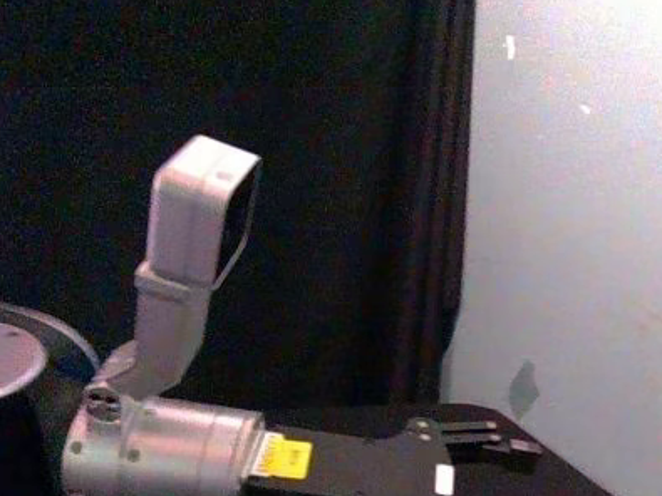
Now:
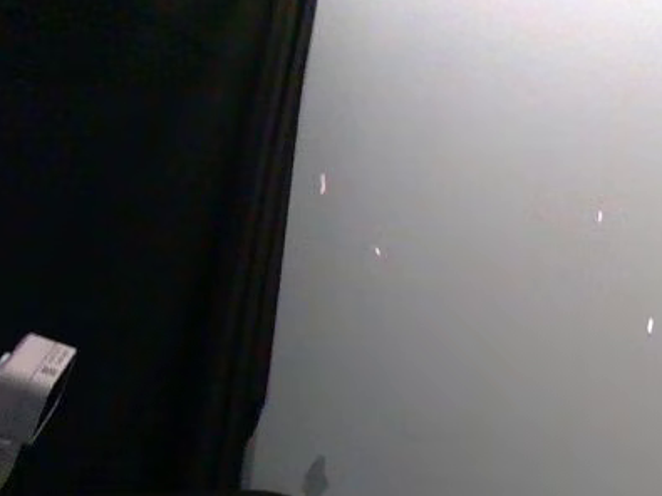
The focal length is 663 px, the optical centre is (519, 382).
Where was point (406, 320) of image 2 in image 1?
[629, 186]
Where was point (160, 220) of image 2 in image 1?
[341, 112]
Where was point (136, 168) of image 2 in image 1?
[314, 54]
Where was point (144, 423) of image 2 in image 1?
[342, 336]
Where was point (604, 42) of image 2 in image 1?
out of view
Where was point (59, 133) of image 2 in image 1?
[237, 21]
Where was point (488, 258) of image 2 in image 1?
out of view
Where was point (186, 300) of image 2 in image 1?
[374, 202]
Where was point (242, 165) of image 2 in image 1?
[420, 41]
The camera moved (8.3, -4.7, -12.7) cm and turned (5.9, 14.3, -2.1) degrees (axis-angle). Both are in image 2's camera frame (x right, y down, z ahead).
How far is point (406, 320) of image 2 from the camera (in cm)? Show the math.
Same point in image 1: (629, 186)
Lens distortion: small
Corrected for the turn = (629, 186) rotated by (-5.9, -14.3, 2.1) degrees = (467, 261)
Disparity in x = 467 − 406 = 61 px
Pixels from centre = 467 − 519 = -52 px
Depth = (focal length × move right − pixels from centre × move ahead) / disparity = (663 × 8.3 − (-52) × (-12.7)) / 61 = (5502.9 − 660.4) / 61 = 4842.5 / 61 = 79.4 cm
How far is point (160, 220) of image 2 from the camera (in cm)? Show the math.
Same point in image 1: (341, 112)
Lens distortion: small
Corrected for the turn = (341, 112) rotated by (-5.9, -14.3, 2.1) degrees = (168, 156)
Disparity in y = 156 − 220 = -64 px
Pixels from centre = 156 − 382 = -226 px
Depth = (focal length × move down − pixels from centre × move ahead) / disparity = (663 × (-4.7) − (-226) × (-12.7)) / (-64) = (-3116.1 − 2870.2) / (-64) = -5986.3 / (-64) = 93.5 cm
